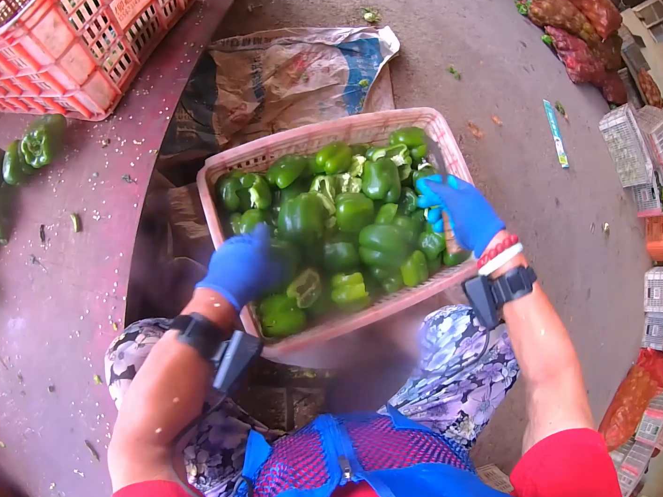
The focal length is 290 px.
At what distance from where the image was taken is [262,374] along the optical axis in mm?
694

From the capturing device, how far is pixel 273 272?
493mm

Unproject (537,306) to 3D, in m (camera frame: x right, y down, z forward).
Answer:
(0.244, 0.065, 0.273)

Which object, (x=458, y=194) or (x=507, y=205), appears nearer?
(x=458, y=194)

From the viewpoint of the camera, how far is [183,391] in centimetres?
22.2

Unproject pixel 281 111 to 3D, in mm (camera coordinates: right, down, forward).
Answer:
(-139, -394, 752)

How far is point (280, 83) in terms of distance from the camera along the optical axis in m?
0.755

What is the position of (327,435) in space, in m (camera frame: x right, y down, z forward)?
(-0.002, 0.192, 0.253)

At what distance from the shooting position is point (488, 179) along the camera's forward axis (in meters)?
0.903

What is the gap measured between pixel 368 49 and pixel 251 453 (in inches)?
43.98

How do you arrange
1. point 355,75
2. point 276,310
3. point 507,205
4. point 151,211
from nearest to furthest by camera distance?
point 276,310, point 151,211, point 355,75, point 507,205

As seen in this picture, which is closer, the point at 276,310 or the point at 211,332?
the point at 211,332

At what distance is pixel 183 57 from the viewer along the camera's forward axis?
0.372 metres

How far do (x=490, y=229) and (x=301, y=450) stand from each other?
0.334m

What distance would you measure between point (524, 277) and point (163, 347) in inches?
15.92

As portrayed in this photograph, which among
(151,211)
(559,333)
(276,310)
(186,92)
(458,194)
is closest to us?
(559,333)

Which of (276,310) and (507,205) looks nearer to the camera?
(276,310)

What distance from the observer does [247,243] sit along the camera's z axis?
0.358 metres

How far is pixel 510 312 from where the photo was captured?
302mm

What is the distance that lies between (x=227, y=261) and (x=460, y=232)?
30.1 centimetres

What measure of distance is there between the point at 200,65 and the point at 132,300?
705 millimetres

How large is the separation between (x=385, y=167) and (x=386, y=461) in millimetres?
487

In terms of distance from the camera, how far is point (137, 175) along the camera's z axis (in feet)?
1.138
